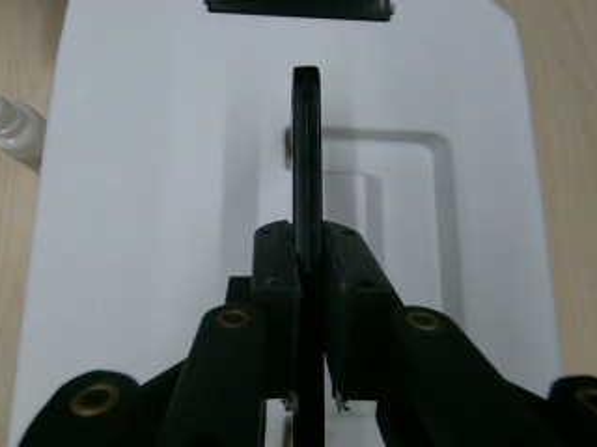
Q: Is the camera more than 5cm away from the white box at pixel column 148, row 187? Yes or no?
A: Yes.
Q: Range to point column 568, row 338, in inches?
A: 12in.
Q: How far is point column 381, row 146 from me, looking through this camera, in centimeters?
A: 14cm.
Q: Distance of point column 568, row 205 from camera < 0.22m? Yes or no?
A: No.
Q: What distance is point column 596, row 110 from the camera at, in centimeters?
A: 34cm.
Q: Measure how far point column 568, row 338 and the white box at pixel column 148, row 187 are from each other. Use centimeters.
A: 31cm.
